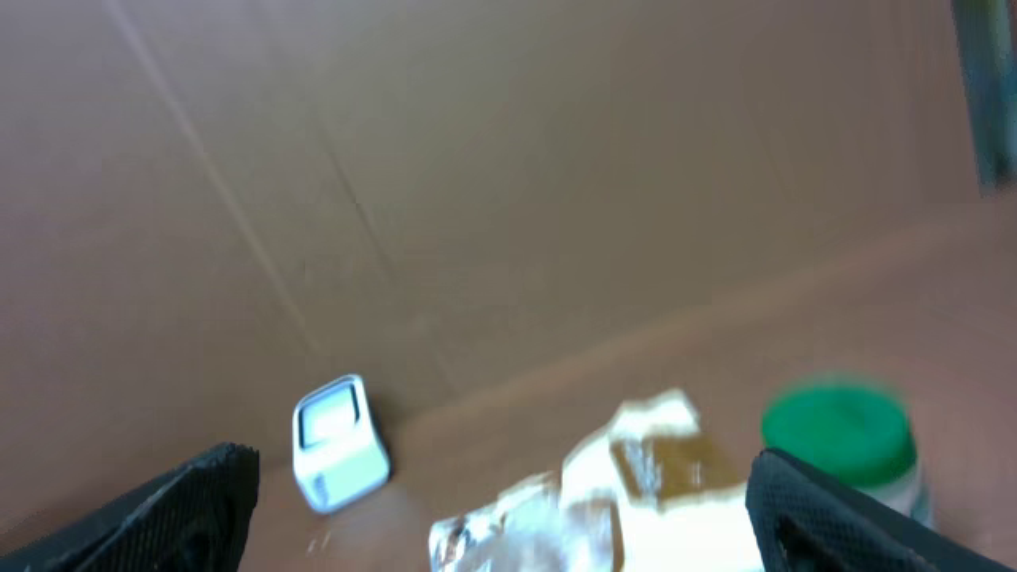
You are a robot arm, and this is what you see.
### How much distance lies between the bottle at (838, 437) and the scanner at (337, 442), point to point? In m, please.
0.46

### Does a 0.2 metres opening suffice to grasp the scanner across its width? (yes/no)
Yes.

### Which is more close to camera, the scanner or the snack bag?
snack bag

